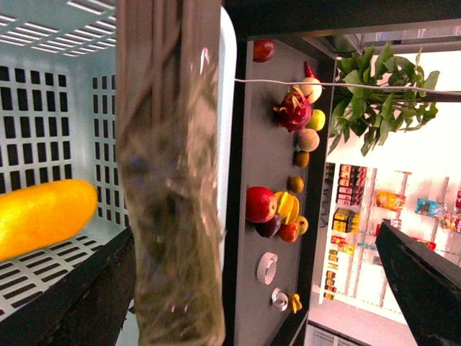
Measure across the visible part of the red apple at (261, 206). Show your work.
Real size ≈ 9.6 cm
Edge pixels: (261, 187), (261, 222)
Size in pixels = 222 - 187 = 35 px
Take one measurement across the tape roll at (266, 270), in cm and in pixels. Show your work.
Real size ≈ 10.4 cm
Edge pixels: (262, 283), (272, 253)
Size in pixels = √((272 - 262)² + (283 - 253)²) = 32 px
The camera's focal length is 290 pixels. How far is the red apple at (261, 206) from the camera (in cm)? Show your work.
Distance from the camera = focal length × real size / size in pixels = 290 × 9.6 / 35 = 79.5 cm
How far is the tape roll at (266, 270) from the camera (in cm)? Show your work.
Distance from the camera = focal length × real size / size in pixels = 290 × 10.4 / 32 = 94.2 cm
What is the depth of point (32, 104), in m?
0.31
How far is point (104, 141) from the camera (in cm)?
34.9
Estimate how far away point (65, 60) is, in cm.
31.9
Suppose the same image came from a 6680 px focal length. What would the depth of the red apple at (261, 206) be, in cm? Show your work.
Distance from the camera = focal length × real size / size in pixels = 6680 × 9.6 / 35 = 1832.2 cm
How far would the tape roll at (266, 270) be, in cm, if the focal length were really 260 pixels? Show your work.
Distance from the camera = focal length × real size / size in pixels = 260 × 10.4 / 32 = 84.5 cm
